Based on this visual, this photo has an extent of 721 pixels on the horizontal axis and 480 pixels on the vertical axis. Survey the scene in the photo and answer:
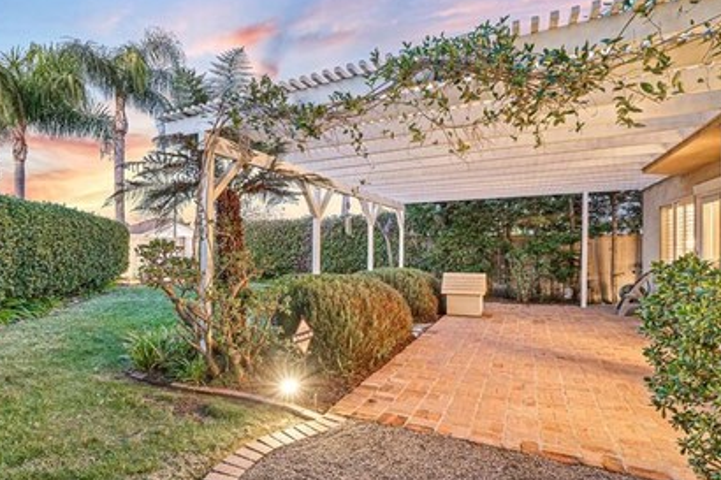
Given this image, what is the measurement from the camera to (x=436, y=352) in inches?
253

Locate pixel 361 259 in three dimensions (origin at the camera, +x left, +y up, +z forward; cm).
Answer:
(14, -65, 1492)

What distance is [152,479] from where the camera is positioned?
8.36 ft

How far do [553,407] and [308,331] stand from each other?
2.40 metres

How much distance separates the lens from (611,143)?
7402mm

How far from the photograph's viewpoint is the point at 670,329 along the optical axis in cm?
267

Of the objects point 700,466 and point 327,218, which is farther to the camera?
point 327,218

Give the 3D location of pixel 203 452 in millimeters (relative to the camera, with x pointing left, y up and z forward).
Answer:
(1114, -1487, 2951)

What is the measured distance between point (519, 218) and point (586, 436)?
10.4 metres

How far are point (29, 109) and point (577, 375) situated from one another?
15.2 meters

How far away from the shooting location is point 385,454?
324 centimetres

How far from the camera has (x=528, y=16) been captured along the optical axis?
423 cm

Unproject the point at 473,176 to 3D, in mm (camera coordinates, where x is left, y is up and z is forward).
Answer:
(-2177, 1278, 9767)

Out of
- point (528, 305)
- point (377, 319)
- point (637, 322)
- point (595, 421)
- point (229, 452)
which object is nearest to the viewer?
point (229, 452)

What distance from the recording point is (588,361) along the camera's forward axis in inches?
246

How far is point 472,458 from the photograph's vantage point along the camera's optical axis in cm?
330

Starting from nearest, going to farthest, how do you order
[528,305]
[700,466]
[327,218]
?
[700,466], [528,305], [327,218]

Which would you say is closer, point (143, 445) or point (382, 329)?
point (143, 445)

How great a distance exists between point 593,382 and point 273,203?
4.38 metres

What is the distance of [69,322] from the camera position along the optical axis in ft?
19.4

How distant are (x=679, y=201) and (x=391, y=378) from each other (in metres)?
7.41

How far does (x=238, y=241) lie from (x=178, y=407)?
78.7 inches

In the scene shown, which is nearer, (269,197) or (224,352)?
(224,352)
